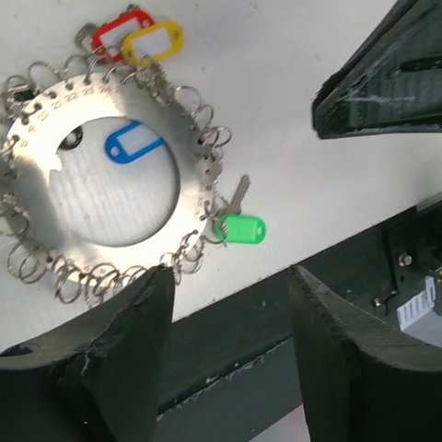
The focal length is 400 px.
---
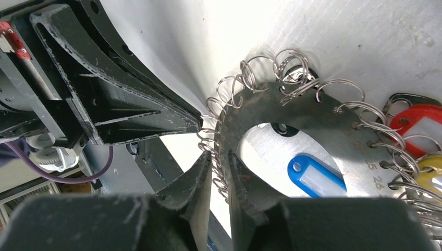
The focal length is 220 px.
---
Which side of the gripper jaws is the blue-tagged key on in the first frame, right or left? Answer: left
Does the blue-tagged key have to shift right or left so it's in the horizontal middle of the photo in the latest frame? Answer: left
